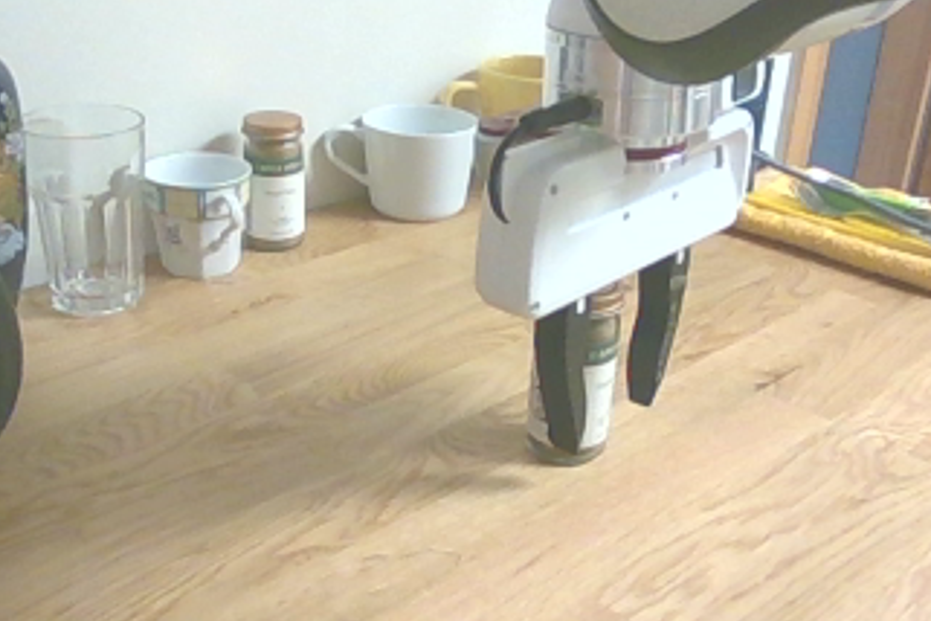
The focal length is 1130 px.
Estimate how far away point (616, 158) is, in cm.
55.2
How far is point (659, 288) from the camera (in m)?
0.642
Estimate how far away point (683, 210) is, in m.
0.612
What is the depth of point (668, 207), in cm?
60.0
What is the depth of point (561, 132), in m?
0.538
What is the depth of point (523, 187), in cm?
51.9
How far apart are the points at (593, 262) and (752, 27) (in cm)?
18.9
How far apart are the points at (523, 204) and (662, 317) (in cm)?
16.5
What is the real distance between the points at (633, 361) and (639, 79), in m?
0.201
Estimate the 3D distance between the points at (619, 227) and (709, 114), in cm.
7.1
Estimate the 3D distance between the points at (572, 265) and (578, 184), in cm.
4.1
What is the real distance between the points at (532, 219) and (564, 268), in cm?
3.9
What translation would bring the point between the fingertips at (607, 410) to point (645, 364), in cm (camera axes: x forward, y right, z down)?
1.6, 2.5, -2.6
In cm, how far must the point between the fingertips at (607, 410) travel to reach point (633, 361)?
4.0
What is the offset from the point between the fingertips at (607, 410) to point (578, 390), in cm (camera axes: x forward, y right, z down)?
-4.9, -2.3, -1.6
